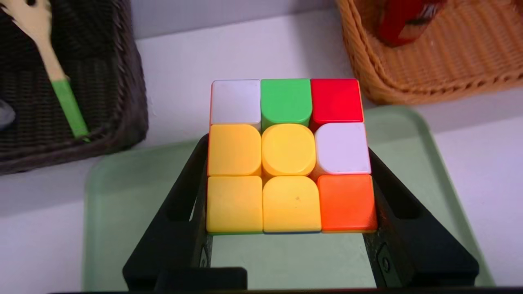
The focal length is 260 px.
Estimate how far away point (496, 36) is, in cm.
33.7
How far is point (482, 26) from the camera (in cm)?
34.2
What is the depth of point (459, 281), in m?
0.069
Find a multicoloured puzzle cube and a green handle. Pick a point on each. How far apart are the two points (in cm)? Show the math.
Multicoloured puzzle cube: pixel (290, 200), depth ≈ 9.4 cm
Green handle: pixel (70, 108), depth ≈ 26.1 cm
Difference in the image plane ≈ 21.0 cm
Depth difference = 26.1 − 9.4 = 16.7 cm
Straight-line distance = √(difference in the image plane² + depth difference²) = √(21.0² + 16.7²) = 26.8 cm
